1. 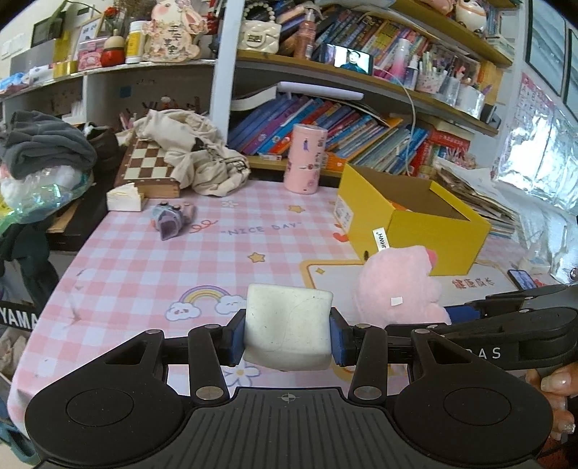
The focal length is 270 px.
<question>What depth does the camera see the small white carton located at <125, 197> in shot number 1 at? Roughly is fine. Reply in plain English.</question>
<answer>0.45 m.</answer>
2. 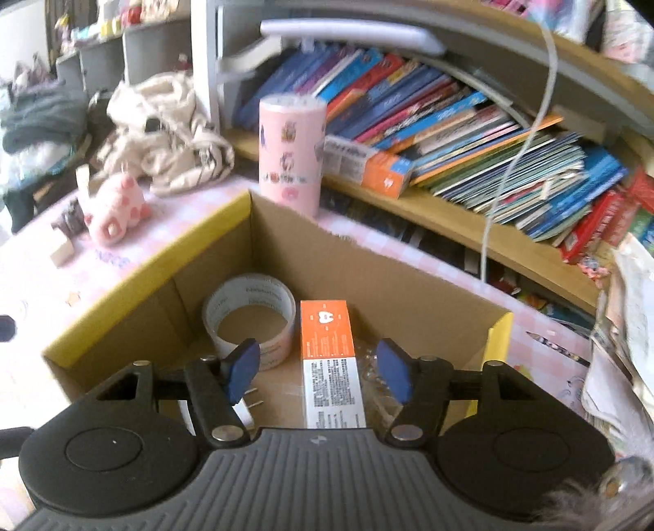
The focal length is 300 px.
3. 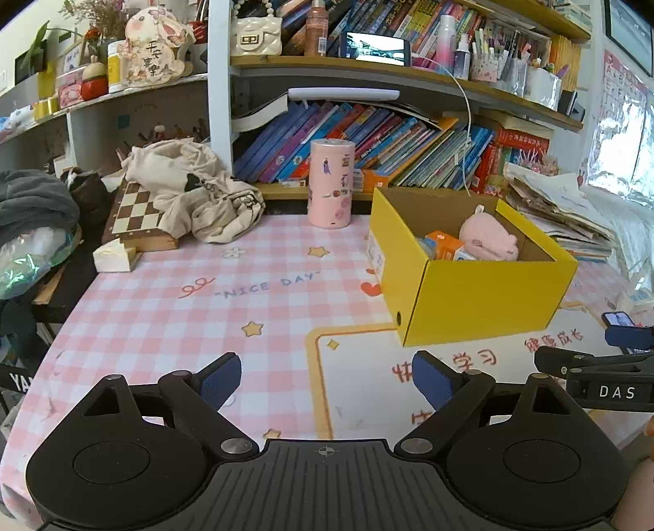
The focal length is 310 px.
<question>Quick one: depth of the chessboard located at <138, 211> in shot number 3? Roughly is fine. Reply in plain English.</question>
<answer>Looks like 0.48 m.</answer>
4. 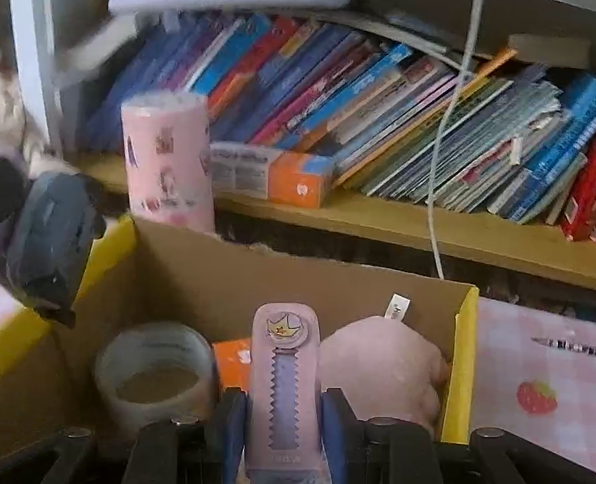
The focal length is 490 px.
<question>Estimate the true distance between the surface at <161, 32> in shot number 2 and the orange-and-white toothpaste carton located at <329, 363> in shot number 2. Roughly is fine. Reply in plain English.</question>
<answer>Best guess: 0.94 m.</answer>
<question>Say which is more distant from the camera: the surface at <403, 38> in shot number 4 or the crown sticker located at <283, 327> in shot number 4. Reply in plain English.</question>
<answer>The surface at <403, 38> in shot number 4 is further.</answer>
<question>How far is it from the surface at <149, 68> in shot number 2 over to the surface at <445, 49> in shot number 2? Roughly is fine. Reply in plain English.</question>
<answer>My estimate is 0.77 m.</answer>
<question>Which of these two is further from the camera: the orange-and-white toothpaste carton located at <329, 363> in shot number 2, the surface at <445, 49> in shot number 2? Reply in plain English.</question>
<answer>The surface at <445, 49> in shot number 2 is the more distant one.</answer>
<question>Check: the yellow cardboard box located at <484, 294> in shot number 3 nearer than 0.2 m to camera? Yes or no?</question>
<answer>no</answer>
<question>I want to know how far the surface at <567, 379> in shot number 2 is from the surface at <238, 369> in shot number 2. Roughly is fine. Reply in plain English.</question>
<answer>They're about 0.39 m apart.</answer>
